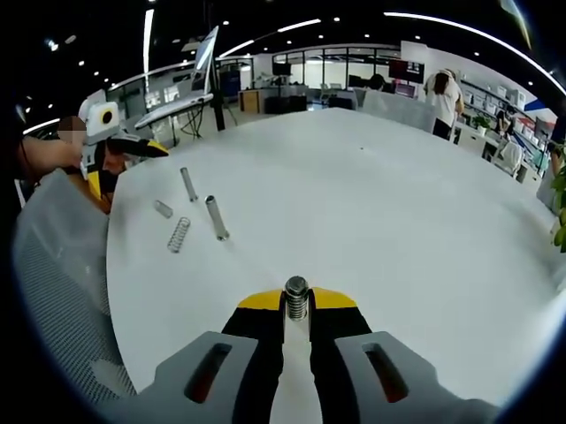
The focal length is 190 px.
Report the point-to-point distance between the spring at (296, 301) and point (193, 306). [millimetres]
113 mm.
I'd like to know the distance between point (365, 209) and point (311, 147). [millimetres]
263 mm.
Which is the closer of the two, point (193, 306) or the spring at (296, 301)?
The spring at (296, 301).
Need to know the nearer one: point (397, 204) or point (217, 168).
Point (397, 204).
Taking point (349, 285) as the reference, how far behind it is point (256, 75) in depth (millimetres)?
4652 mm.
